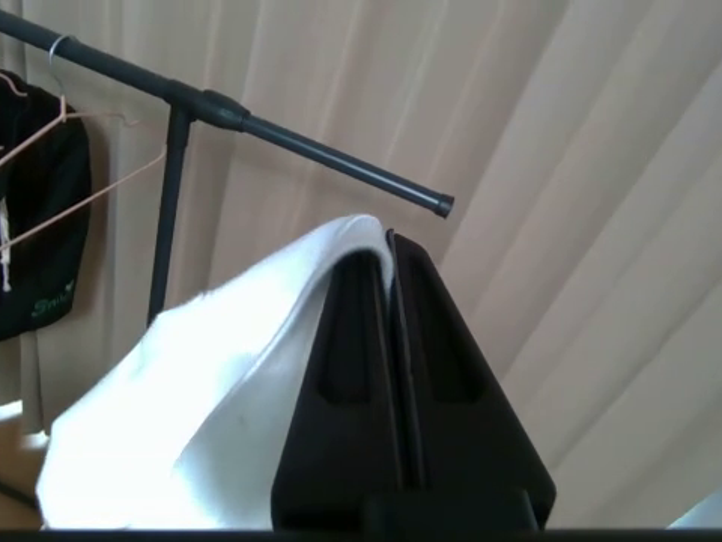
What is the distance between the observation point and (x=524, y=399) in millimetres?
869

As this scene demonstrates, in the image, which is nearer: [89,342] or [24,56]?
[24,56]

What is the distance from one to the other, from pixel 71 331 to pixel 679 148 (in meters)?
1.252

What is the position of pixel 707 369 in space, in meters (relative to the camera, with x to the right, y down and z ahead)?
(0.528, 0.150, 0.739)

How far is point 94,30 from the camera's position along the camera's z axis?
0.753 m

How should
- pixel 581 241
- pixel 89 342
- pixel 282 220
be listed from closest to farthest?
1. pixel 581 241
2. pixel 282 220
3. pixel 89 342

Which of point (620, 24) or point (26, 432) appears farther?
point (26, 432)

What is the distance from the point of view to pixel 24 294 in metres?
0.805

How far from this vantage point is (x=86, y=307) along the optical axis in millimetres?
1073

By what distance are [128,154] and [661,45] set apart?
832 mm

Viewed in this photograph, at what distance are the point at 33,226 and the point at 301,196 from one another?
44.4cm

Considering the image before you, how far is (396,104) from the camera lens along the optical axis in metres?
0.693

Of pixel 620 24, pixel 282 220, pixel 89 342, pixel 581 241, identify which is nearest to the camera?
pixel 620 24

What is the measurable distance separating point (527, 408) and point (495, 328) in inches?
6.99

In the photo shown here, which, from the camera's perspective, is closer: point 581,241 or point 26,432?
point 581,241

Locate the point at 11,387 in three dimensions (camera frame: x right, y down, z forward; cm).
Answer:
(-97.8, 32.6, 130.2)

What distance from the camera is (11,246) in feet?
2.477

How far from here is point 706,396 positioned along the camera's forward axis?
76.0 cm

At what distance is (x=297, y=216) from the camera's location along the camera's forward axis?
2.770 ft

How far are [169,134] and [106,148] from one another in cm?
43.5

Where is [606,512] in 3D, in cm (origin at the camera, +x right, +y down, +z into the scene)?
(47.0, 46.1, 92.2)

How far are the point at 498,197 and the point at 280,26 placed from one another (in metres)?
0.400

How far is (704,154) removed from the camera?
0.610 metres
